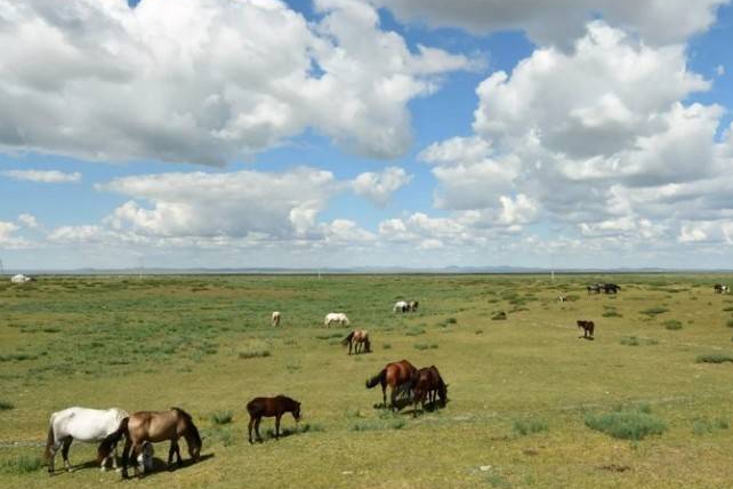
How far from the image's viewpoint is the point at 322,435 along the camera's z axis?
15.0 metres

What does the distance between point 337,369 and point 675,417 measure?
16.4 meters

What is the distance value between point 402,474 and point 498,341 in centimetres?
2547

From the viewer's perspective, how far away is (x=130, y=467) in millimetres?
13658

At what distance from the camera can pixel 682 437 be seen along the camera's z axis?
42.1 feet

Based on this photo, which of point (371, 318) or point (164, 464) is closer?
point (164, 464)

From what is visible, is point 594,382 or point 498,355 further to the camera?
point 498,355

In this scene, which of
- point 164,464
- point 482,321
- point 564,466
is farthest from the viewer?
point 482,321

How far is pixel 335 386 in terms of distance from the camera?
2375cm

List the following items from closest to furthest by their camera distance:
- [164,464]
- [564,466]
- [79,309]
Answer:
1. [564,466]
2. [164,464]
3. [79,309]

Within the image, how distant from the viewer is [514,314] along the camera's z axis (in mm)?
50960

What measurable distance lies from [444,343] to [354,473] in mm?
23902

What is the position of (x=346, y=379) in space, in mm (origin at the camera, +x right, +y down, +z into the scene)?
(-868, 6251, 25109)

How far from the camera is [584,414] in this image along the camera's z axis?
16.5 m

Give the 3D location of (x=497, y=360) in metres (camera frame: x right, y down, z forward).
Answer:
(6.89, 6.13, 28.21)

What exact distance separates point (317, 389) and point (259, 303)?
5292 cm

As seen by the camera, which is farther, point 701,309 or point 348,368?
point 701,309

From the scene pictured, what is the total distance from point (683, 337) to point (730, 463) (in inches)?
1075

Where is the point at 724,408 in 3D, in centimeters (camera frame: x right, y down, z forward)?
(1098, 505, 1597)

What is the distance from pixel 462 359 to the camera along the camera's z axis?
29.1 metres

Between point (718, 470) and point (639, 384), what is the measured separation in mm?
12274

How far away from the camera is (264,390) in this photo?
931 inches

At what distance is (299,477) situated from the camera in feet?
37.5
